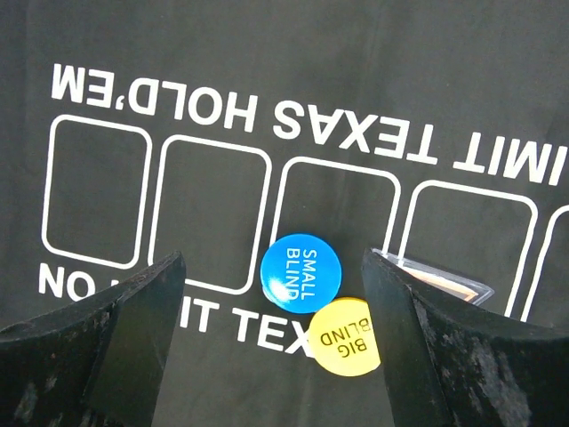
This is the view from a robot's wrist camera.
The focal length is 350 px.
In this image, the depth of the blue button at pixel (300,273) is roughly 21.4 cm.
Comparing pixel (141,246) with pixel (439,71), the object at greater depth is pixel (141,246).
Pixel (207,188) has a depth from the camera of 22.1 cm.
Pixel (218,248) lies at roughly 22.5 cm from the camera.
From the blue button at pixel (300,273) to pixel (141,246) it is 10.7 cm.
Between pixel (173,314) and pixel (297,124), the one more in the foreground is pixel (173,314).
